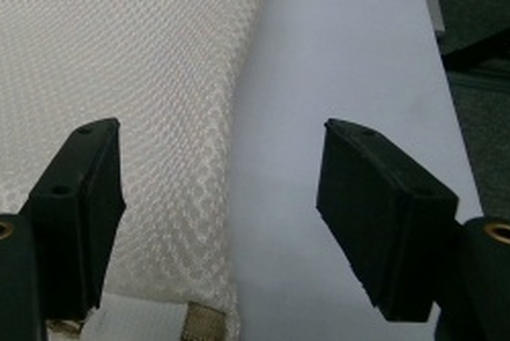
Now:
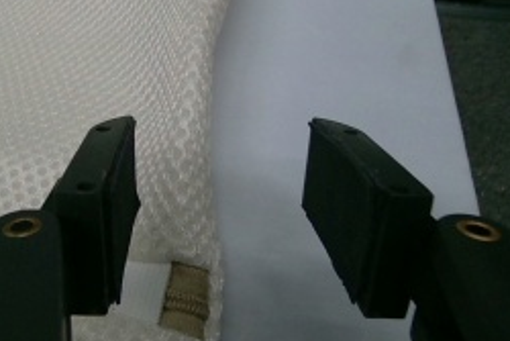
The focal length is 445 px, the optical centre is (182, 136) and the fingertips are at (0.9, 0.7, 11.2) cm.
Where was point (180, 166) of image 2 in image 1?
[201, 204]
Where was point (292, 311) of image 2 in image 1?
out of view
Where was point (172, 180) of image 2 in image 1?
[193, 218]
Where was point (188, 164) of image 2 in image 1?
[209, 202]
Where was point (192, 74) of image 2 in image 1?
[215, 113]
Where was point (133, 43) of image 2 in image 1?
[152, 81]
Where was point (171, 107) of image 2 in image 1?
[192, 145]
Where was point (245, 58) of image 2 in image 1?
[263, 104]
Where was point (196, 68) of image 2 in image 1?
[219, 108]
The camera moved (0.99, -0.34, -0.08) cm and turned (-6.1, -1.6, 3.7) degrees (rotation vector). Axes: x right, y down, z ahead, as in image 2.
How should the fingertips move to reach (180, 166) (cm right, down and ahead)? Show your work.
Match in image 1: (201, 204)
Lens distortion: small
With the camera's turn undone = (201, 204) rotated by (6.1, 1.6, -3.7) degrees = (216, 154)
Shift in x = 216 - 180 = 36 px
Pixels from centre = 216 - 182 = 34 px
Depth = (focal length * move right - pixels from centre * move ahead) / shift = (445 * 0.99 - 34 * (-0.08)) / 36 = (440.55 - (-2.72)) / 36 = 443.27 / 36 = 12.3 cm
Right of the camera = (x - centre x) * depth / focal length = (180 - 182) * 12.3 / 445 = -0.1 cm
Down from the camera = (y - centre y) * depth / focal length = (166 - 136) * 12.3 / 445 = 0.8 cm
Offset = (right, down, depth) - fingertips = (-0.1, 0.8, 12.3) - (0.9, 0.7, 11.2) = (-1.0, 0.1, 1.1) cm
If I closed now, would that point be between the fingertips? maybe
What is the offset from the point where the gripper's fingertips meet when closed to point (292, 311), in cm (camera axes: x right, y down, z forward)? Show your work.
Match in image 1: out of view, so can't triangulate
Depth by eye: about 11.8 cm
Right of the camera = (x - centre x) * depth / focal length = (292 - 182) * 11.8 / 445 = 2.9 cm
Down from the camera = (y - centre y) * depth / focal length = (311 - 136) * 11.8 / 445 = 4.6 cm
Offset = (right, down, depth) - fingertips = (2.9, 4.6, 11.8) - (0.9, 0.7, 11.2) = (2.0, 3.9, 0.6) cm
If I closed now, would that point be between the fingertips? no
